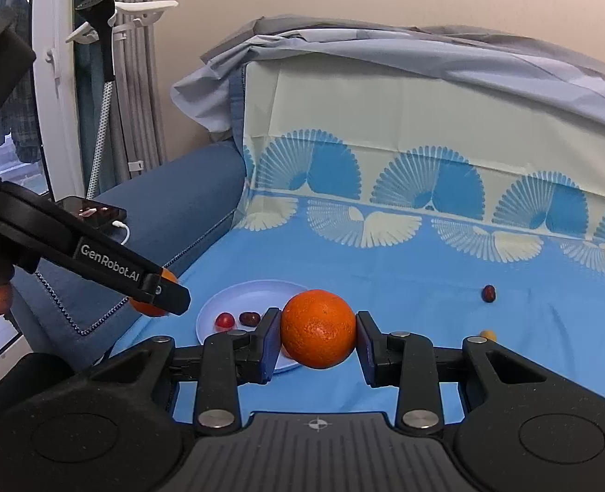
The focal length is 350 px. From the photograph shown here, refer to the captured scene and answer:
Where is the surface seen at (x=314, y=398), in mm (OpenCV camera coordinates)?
(13, 184, 391)

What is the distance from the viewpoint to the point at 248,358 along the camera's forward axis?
3.84 inches

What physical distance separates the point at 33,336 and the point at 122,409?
0.50 metres

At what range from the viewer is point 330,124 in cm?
79.6

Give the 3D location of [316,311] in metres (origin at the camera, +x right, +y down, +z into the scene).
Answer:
(0.005, 0.025, 0.131)

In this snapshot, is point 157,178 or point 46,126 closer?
point 157,178

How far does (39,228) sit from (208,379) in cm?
8.7

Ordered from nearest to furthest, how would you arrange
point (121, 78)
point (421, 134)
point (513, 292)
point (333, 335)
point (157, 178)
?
1. point (333, 335)
2. point (513, 292)
3. point (157, 178)
4. point (421, 134)
5. point (121, 78)

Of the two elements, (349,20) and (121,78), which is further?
(121,78)

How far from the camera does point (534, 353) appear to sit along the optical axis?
0.41 m

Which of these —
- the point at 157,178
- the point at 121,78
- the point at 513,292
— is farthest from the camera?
the point at 121,78

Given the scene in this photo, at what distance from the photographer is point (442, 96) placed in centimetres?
69.6

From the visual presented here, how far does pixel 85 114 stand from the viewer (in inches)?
35.64

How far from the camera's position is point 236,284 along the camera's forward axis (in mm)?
558

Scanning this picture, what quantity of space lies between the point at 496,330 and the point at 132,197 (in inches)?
26.19

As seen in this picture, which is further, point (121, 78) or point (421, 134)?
point (121, 78)

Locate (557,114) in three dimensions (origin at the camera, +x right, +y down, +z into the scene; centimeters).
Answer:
(59.6, -30.7, 61.0)

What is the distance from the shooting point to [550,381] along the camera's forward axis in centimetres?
5.9

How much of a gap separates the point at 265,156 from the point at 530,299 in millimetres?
676

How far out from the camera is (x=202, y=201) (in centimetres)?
69.6

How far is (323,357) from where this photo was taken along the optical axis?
0.408 ft

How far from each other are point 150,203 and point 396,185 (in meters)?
0.55

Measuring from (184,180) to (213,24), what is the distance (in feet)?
2.09
